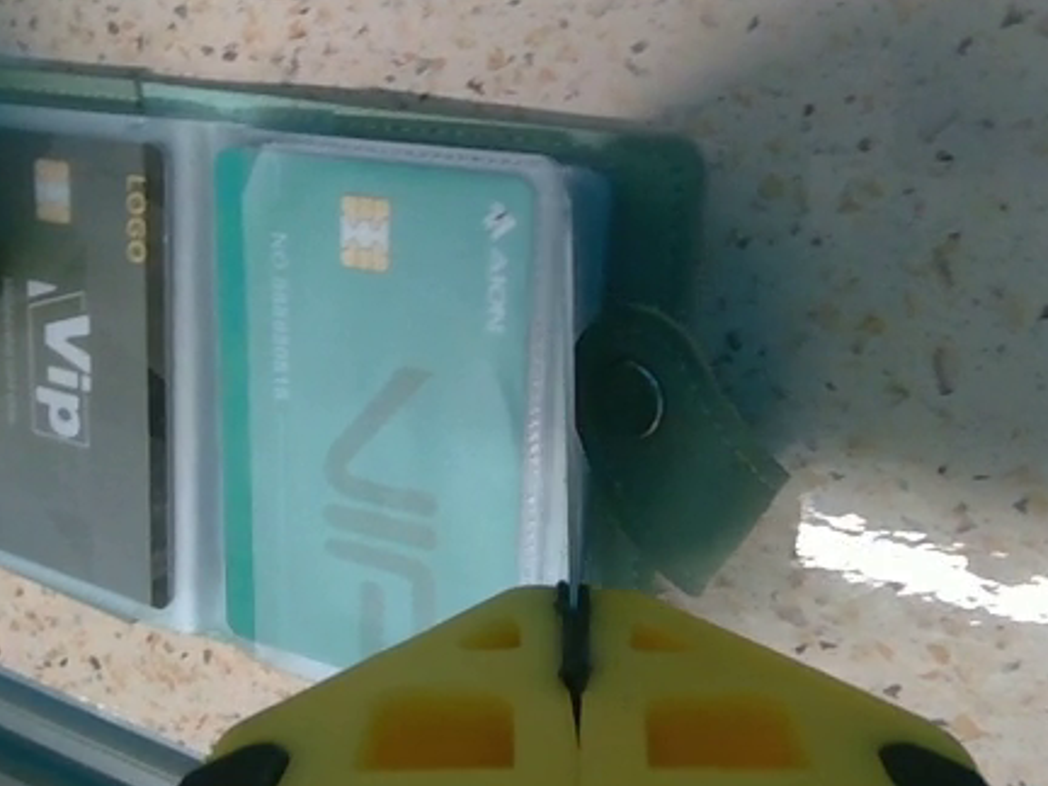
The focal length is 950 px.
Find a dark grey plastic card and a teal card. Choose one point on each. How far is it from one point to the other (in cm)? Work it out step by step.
Dark grey plastic card: at (59, 207), depth ≈ 17.0 cm
Teal card: at (377, 277), depth ≈ 13.8 cm
Difference across the image ≈ 6.5 cm
Depth difference = 17.0 − 13.8 = 3.2 cm
Total distance = √(difference across the image² + depth difference²) = √(6.5² + 3.2²) = 7.2 cm
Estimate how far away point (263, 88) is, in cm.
15.8
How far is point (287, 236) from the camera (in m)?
0.143
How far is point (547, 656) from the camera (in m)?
0.076
